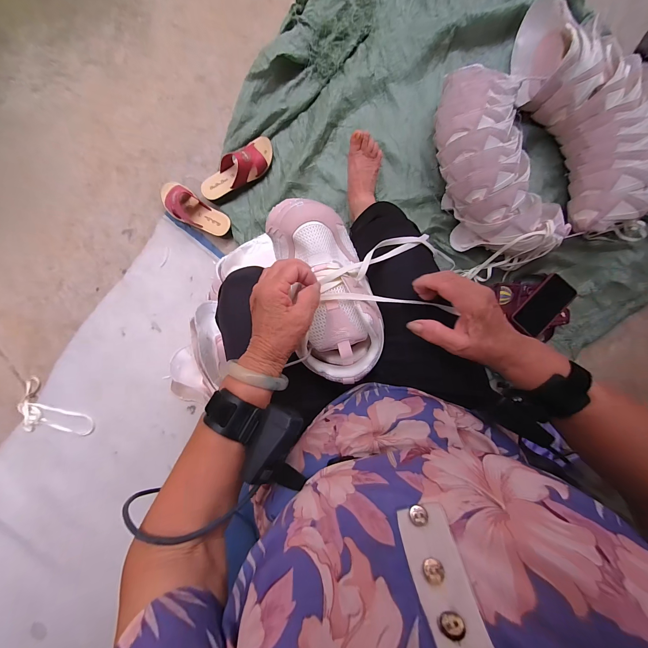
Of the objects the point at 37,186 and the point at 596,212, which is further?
the point at 37,186

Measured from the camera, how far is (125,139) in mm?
846

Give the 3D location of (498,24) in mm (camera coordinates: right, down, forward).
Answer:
(437, -752, 709)

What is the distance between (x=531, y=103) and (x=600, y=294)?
50.4cm

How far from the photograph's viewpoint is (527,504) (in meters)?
0.193

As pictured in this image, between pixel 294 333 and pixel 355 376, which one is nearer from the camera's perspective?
pixel 294 333

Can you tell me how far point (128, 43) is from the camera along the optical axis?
0.833 metres

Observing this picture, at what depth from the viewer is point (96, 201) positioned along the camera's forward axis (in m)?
0.827

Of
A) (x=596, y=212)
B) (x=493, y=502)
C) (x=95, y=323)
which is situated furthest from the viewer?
(x=95, y=323)

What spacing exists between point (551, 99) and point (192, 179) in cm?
93.6

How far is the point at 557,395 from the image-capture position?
274mm

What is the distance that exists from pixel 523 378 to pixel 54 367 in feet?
3.692

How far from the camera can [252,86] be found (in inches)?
29.08

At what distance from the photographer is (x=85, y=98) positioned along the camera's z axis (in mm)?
824

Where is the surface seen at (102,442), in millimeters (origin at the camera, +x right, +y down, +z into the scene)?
(-632, 338, 805)

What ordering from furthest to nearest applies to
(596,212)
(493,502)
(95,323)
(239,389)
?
(95,323)
(596,212)
(239,389)
(493,502)

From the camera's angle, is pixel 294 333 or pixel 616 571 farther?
pixel 294 333

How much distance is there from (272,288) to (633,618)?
0.304 meters

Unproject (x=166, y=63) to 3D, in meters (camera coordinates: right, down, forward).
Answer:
(-0.446, -0.740, 0.801)

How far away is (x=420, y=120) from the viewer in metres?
0.785

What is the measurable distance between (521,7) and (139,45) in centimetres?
102.7

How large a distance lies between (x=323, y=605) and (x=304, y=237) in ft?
1.121

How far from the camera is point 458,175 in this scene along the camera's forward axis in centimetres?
64.9
